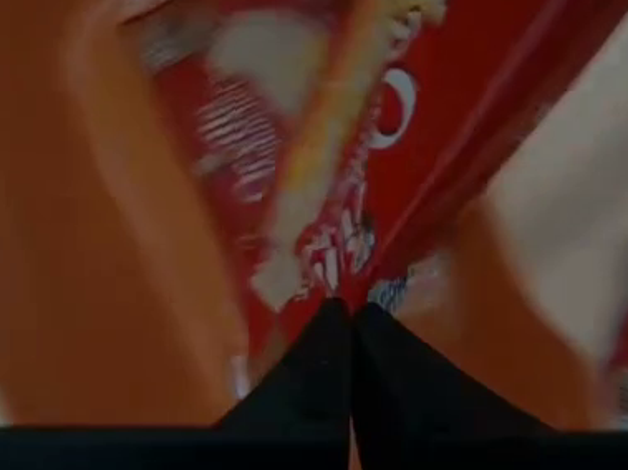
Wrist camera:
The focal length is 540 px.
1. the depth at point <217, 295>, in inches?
10.7 inches
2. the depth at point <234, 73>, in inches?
10.0 inches
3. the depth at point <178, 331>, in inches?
10.7 inches
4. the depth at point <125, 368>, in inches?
9.4 inches
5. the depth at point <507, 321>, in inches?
10.3 inches
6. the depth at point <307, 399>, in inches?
2.6 inches
